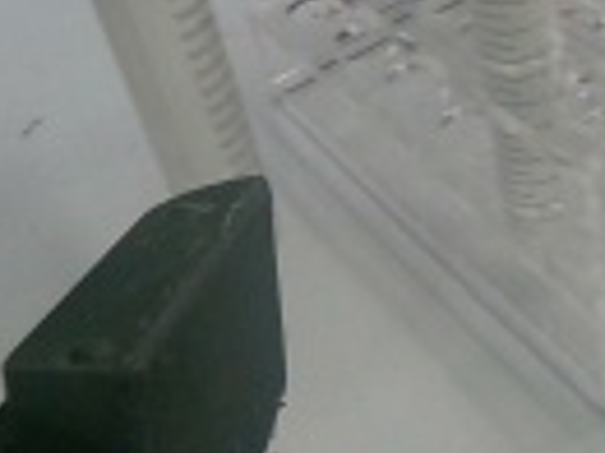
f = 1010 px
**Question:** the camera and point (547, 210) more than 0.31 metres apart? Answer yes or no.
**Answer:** No.

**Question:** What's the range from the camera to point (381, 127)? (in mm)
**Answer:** Approximately 268 millimetres.

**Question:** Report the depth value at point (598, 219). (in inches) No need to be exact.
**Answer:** Approximately 6 inches.

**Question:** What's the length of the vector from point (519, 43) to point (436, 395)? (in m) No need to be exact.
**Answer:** Approximately 0.08 metres.

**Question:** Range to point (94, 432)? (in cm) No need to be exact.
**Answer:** Approximately 8 centimetres.

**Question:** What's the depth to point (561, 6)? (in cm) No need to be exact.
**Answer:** Approximately 19 centimetres.

